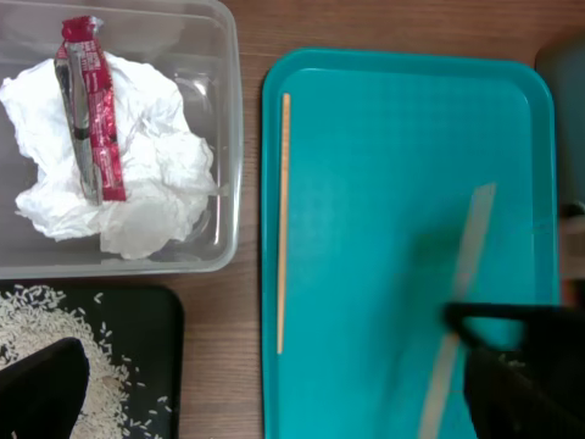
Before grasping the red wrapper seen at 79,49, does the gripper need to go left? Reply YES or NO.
YES.
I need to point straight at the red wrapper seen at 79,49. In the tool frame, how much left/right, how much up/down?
125 millimetres left; 60 millimetres up.
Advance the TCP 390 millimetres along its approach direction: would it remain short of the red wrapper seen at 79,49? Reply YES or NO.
NO.
